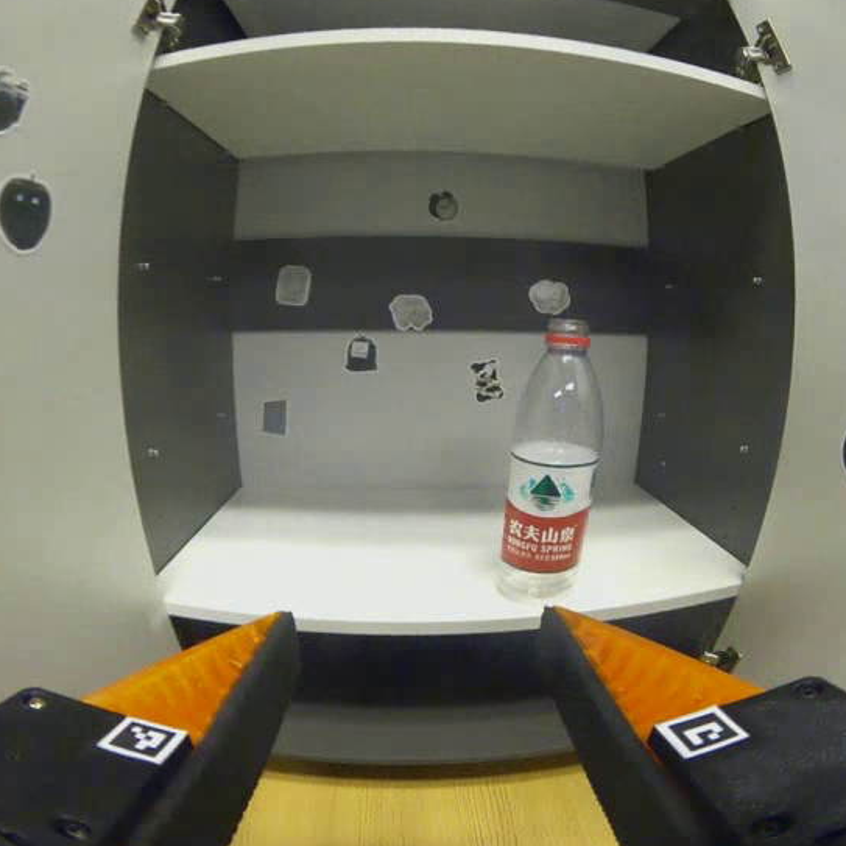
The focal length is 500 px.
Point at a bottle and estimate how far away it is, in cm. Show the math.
Position in the image: (558, 427)
Edges: (511, 451), (596, 467)
Size in the image = sqrt((596 - 511)**2 + (467 - 451)**2) = 86 px
Actual size ~ 5.7 cm
Distance from the camera = focal length * actual size / size in the image = 500 * 5.7 / 86 = 33.1 cm
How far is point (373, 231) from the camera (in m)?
0.535
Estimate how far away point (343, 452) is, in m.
0.571
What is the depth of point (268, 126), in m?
0.419
